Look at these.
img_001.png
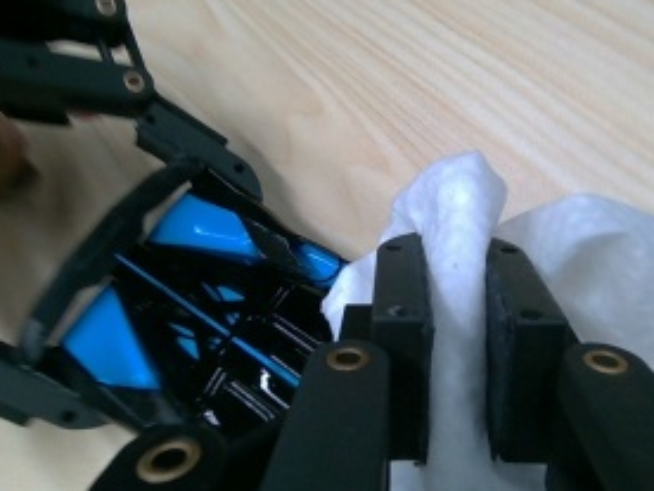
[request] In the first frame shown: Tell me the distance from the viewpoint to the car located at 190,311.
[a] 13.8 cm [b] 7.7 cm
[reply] a
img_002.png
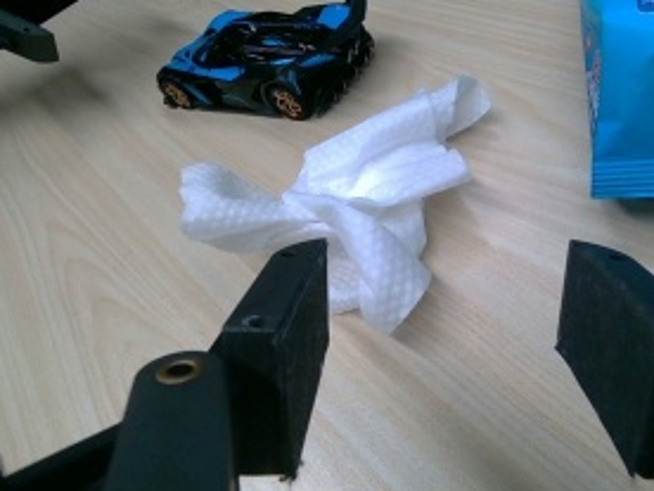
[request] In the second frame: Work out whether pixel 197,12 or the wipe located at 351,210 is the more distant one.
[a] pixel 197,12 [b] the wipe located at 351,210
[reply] a
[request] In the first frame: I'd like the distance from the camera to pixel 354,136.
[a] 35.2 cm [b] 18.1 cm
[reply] b
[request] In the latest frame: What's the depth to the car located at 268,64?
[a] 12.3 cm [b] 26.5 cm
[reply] b
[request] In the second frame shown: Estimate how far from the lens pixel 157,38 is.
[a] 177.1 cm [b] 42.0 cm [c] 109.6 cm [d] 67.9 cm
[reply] b
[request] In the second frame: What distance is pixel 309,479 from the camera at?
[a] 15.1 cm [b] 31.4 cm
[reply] a
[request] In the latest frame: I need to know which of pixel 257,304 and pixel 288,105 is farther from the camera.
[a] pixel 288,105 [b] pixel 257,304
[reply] a
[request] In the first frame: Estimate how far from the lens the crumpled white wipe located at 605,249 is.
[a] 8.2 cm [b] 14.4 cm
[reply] a
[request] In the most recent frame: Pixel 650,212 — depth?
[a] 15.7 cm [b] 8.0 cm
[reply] a
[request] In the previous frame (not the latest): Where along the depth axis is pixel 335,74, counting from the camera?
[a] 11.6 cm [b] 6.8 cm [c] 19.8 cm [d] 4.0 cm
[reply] c
